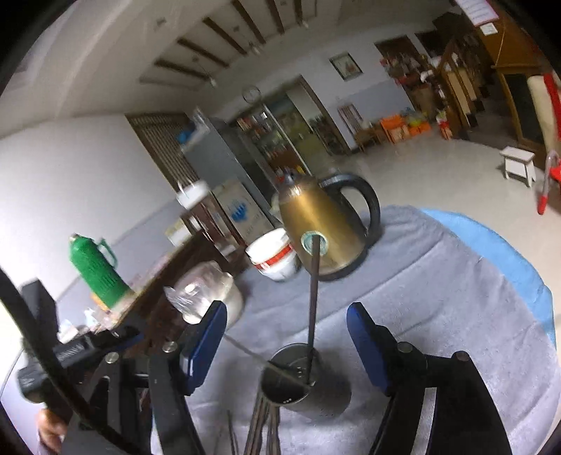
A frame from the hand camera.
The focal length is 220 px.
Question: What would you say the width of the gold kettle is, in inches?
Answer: About 8.0 inches

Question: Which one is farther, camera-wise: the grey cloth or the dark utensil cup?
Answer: The grey cloth

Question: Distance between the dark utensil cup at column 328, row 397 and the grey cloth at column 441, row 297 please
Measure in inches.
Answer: About 8.7 inches

